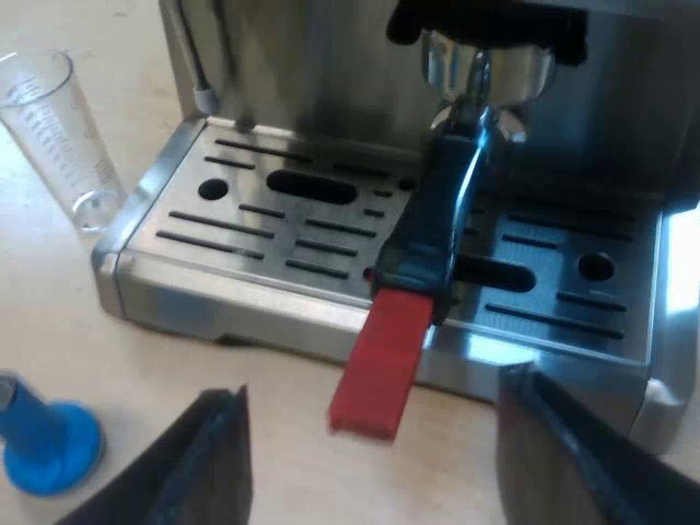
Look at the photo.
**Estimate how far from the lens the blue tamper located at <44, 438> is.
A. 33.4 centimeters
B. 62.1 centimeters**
A

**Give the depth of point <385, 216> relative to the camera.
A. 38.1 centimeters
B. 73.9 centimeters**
A

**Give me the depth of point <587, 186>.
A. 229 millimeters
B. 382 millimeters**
B

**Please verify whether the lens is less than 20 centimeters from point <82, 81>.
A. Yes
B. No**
B

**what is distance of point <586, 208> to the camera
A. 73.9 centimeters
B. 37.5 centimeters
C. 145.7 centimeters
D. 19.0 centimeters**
B

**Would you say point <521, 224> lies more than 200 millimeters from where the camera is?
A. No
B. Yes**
B

